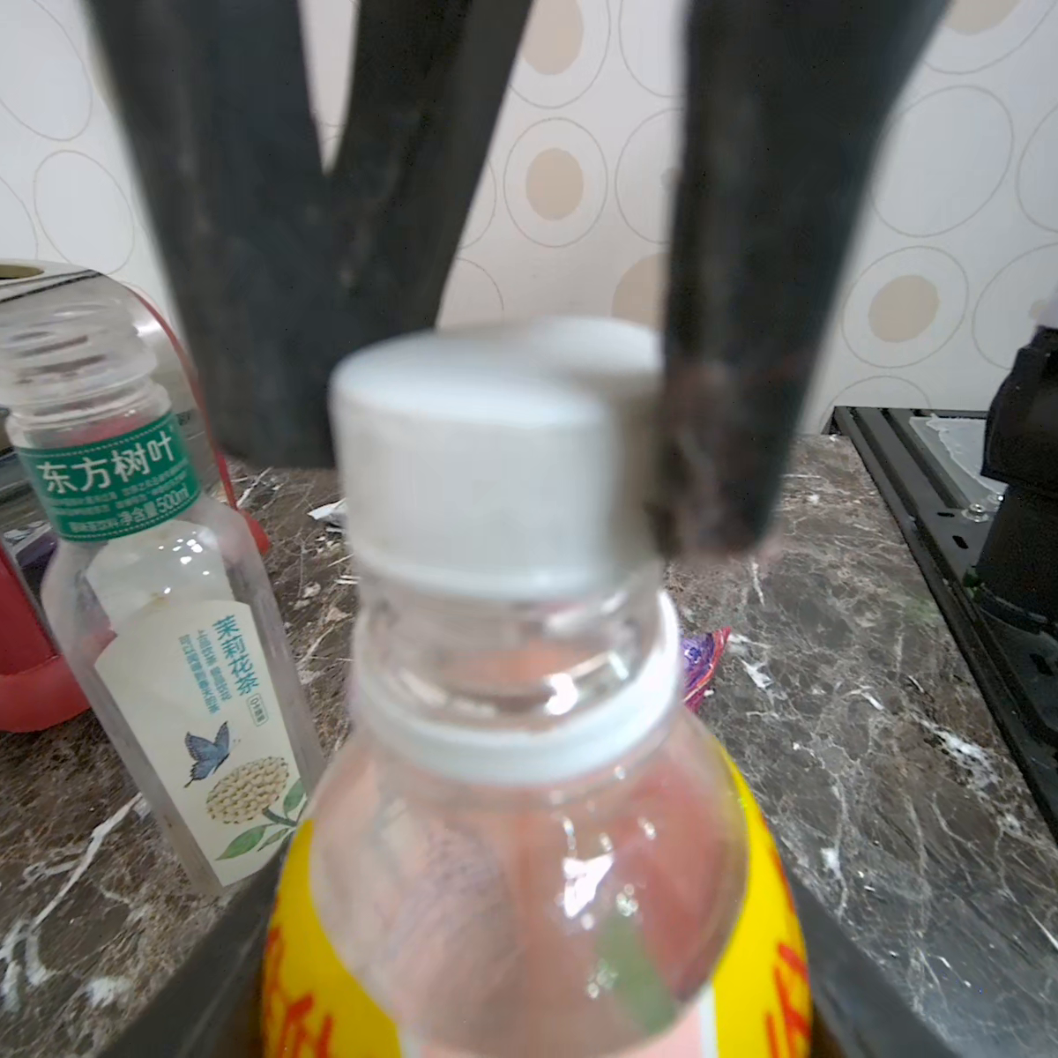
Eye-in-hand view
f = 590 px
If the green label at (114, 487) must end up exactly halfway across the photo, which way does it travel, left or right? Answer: right
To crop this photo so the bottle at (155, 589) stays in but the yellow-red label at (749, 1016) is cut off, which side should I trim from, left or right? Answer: right
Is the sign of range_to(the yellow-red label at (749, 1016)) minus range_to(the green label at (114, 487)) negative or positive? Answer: negative
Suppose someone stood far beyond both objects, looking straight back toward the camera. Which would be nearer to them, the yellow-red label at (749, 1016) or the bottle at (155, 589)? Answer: the bottle
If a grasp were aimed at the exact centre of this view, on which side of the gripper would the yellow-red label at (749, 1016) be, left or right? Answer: right
